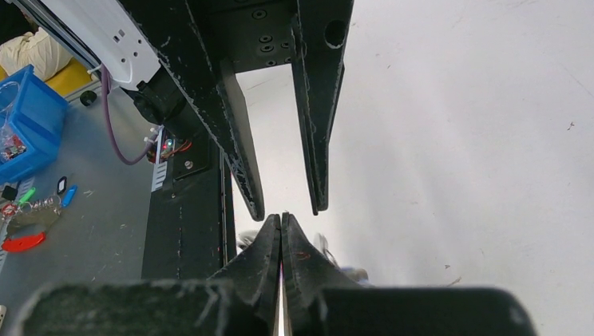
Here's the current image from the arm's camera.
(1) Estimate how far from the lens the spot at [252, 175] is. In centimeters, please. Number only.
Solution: 15.2
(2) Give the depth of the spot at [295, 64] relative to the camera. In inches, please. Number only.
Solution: 5.2
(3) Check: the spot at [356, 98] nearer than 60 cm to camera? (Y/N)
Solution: Y
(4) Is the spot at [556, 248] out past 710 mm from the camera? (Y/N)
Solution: N
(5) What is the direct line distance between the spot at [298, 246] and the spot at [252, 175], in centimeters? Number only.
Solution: 5.7
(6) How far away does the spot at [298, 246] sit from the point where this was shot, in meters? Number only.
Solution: 0.102
